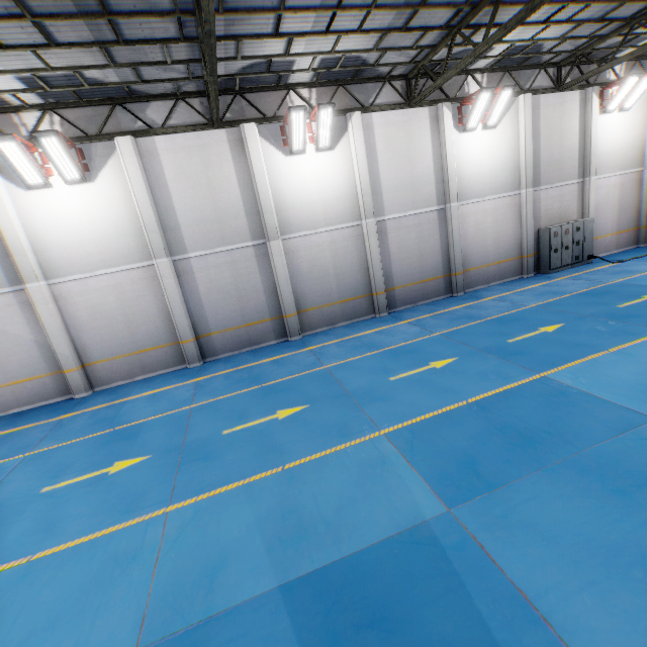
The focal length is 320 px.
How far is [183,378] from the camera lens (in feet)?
37.3

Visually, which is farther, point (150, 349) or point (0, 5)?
point (150, 349)

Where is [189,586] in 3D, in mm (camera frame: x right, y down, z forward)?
(-1697, 3336, 4098)

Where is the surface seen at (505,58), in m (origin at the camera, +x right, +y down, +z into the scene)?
(7.16, -10.41, 12.69)

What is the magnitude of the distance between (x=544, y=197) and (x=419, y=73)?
8594 mm

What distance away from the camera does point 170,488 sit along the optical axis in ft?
19.5

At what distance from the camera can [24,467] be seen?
25.0ft

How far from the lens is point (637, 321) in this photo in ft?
29.4

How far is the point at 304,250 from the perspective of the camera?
1286cm

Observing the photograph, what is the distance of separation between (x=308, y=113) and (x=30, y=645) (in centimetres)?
1430

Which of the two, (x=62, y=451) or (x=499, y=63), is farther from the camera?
(x=499, y=63)

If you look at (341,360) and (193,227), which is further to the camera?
(193,227)

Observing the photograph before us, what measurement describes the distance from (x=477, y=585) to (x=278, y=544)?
8.13 ft

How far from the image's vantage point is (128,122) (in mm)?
10461

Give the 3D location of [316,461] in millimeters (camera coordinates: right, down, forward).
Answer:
(-120, 2523, 5914)

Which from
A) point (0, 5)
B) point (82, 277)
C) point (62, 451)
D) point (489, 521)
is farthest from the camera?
point (82, 277)

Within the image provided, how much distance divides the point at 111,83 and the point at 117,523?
11329 millimetres

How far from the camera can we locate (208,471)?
6215 millimetres

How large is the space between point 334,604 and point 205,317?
10.4 meters

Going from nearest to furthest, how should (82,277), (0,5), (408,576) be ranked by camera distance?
(408,576)
(0,5)
(82,277)

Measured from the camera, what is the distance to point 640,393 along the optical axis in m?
6.04

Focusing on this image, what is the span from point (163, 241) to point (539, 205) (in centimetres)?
1679

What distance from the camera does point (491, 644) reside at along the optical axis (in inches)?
119
